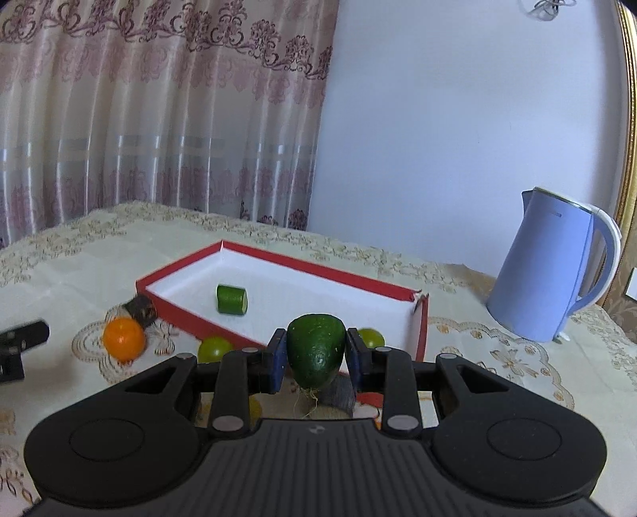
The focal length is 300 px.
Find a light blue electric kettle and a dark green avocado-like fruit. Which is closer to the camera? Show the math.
Light blue electric kettle: at (551, 278), depth ≈ 34.5 cm
Dark green avocado-like fruit: at (316, 350), depth ≈ 12.2 cm
Comparison: 12.2 < 34.5
Answer: dark green avocado-like fruit
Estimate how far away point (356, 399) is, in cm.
23.6
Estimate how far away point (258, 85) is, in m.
0.97
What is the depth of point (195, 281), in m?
0.39
